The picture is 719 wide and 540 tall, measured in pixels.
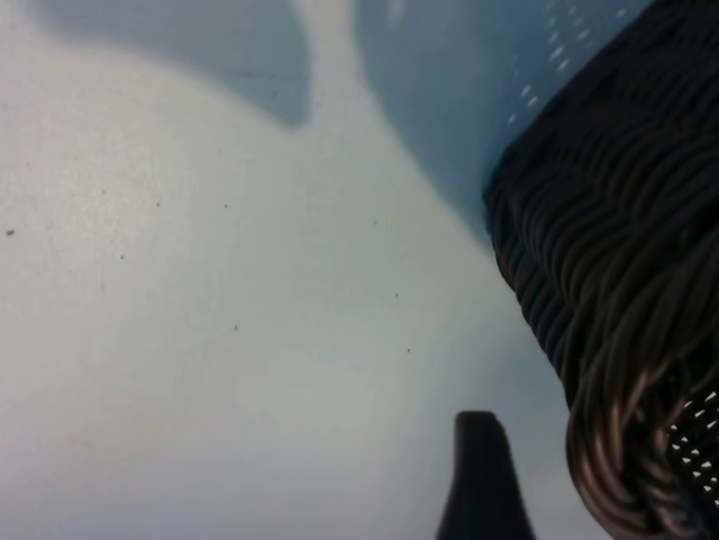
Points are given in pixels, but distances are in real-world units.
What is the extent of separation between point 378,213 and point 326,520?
0.137 meters

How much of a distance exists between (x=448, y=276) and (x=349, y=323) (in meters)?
0.034

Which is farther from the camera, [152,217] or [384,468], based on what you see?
[384,468]

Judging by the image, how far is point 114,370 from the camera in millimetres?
161

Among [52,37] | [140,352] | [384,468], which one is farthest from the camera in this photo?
[384,468]

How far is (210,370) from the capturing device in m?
0.172

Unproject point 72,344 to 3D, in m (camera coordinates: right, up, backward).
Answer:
(-0.077, -0.023, -0.153)

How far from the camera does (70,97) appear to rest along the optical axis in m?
0.123

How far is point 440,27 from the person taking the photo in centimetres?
14.0

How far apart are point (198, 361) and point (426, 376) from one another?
0.258ft

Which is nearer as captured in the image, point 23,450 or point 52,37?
point 52,37

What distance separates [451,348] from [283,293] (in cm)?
6.8

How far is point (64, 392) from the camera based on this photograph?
0.159m

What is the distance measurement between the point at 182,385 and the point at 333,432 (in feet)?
0.185

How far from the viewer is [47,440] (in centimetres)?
16.6

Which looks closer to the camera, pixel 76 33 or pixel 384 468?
pixel 76 33

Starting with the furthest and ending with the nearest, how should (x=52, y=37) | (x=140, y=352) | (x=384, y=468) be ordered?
(x=384, y=468), (x=140, y=352), (x=52, y=37)

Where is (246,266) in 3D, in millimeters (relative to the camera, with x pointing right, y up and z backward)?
(-32, -3, -156)

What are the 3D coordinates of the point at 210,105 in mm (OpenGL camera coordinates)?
(-35, 34, -132)

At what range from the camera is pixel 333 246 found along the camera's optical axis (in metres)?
0.160

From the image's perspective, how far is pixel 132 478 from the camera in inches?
7.23

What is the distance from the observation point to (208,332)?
0.165 meters
